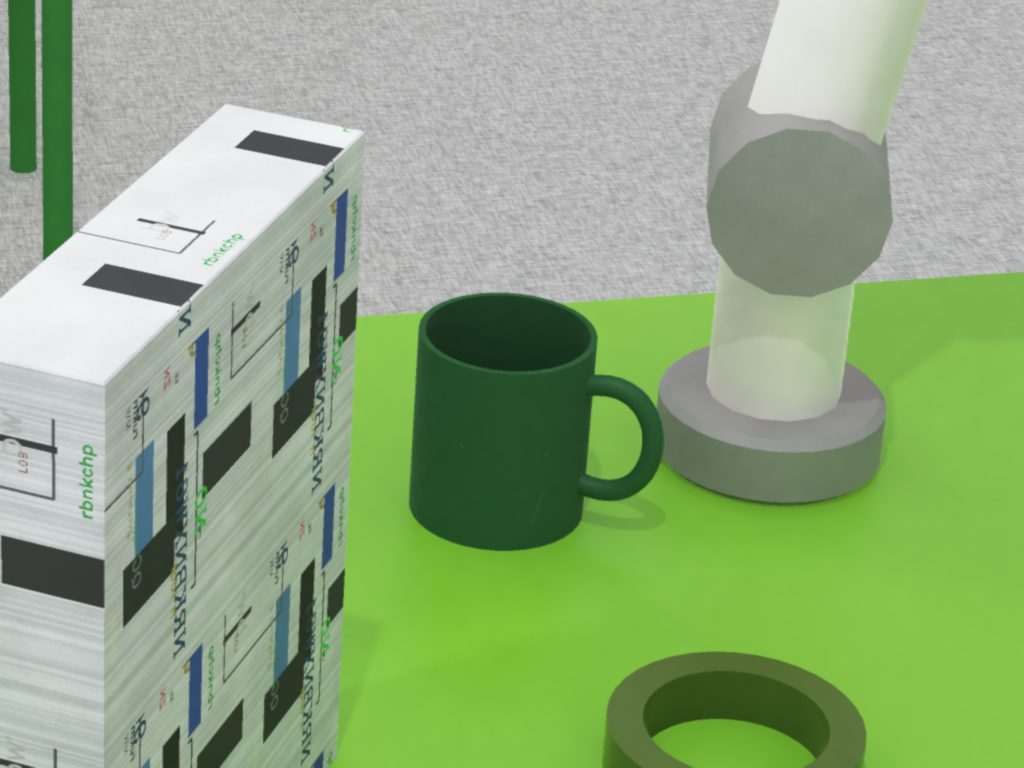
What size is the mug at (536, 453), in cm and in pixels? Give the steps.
True size ~ 11.6 cm
Edge pixels: (531, 548), (545, 299)
Size in the image = sqrt((545 - 531)**2 + (548 - 299)**2) = 249 px
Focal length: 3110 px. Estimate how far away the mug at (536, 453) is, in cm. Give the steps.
Distance from the camera = focal length * true size / size in the image = 3110 * 11.6 / 249 = 144.9 cm
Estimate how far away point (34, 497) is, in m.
0.975
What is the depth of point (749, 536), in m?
1.436
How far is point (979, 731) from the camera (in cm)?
130.5
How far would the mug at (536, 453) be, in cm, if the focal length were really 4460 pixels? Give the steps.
Distance from the camera = focal length * true size / size in the image = 4460 * 11.6 / 249 = 207.8 cm
